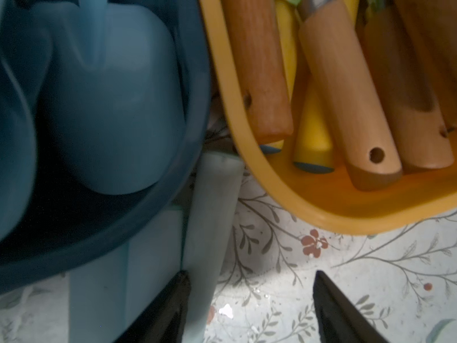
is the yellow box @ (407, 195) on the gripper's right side Yes.
